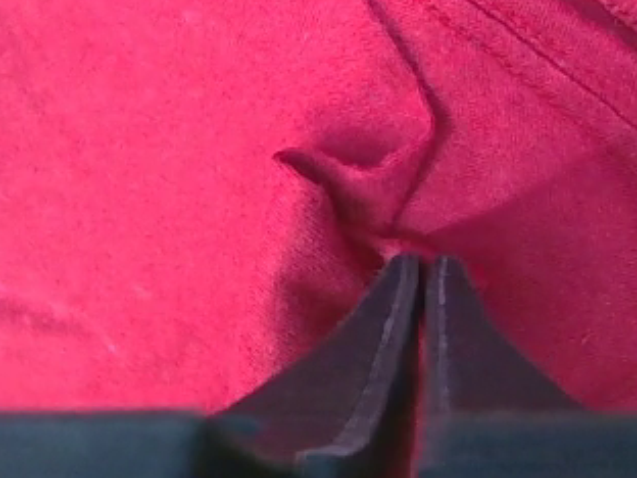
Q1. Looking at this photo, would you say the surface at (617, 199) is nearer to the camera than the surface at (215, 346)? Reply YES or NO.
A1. YES

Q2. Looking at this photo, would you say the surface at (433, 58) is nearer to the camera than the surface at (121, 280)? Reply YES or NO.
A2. YES

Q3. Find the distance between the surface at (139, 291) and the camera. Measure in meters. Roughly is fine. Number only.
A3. 0.18

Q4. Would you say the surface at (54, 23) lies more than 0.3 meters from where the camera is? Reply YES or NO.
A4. NO

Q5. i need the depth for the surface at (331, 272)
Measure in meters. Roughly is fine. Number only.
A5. 0.15

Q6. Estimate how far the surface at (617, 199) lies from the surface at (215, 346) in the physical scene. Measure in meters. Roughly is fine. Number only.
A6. 0.09

